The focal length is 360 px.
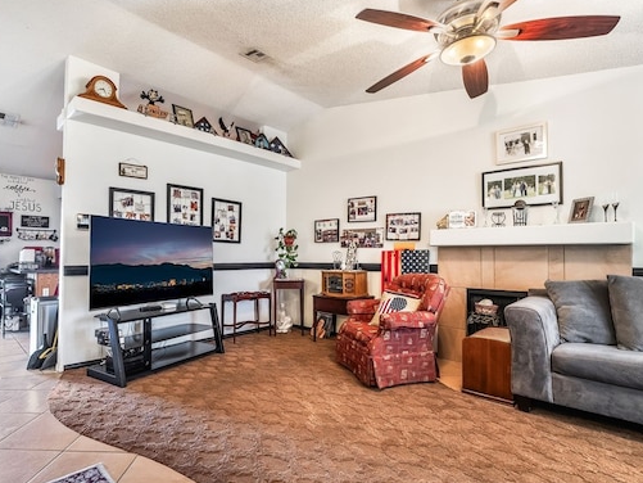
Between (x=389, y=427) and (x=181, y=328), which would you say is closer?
(x=389, y=427)

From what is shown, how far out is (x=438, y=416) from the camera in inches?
101

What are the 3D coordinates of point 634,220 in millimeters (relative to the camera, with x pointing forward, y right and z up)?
(3261, 2576, 176)

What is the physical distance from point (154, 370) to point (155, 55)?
3006 mm

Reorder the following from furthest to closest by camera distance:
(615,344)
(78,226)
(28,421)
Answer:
(78,226)
(615,344)
(28,421)

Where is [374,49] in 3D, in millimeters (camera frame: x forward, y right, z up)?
(3336, 458, 1734)

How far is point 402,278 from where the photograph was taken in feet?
12.5

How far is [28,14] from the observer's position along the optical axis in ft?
8.68

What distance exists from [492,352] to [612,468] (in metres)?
0.97

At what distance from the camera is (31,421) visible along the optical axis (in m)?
2.24

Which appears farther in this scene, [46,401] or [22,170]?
[22,170]

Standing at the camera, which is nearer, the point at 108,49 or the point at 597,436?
the point at 597,436

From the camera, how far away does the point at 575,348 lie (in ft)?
8.59

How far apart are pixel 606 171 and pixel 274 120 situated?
3840mm

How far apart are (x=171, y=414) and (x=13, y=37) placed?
10.9ft

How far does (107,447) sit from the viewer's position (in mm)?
1970

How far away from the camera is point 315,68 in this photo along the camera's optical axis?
3.80 meters

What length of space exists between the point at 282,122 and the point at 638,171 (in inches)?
158

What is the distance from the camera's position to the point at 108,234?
3.09 metres

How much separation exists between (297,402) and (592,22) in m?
2.97

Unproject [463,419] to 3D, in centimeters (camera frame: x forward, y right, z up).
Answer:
(254, 95, -120)

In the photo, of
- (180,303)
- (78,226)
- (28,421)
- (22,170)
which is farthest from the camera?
(22,170)

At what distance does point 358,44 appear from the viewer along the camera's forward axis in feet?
10.7
